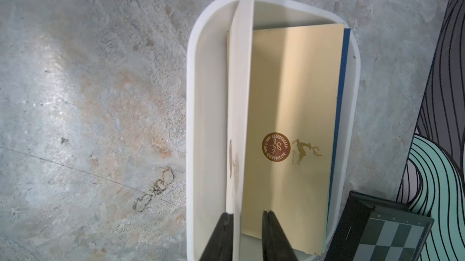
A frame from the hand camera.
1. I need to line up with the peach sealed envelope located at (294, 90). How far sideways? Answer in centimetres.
right: 4.0cm
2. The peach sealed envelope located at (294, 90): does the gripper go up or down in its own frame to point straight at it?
up
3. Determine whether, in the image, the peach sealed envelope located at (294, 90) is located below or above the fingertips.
above
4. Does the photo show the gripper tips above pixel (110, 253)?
yes
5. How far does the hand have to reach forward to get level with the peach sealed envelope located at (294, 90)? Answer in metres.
0.077m
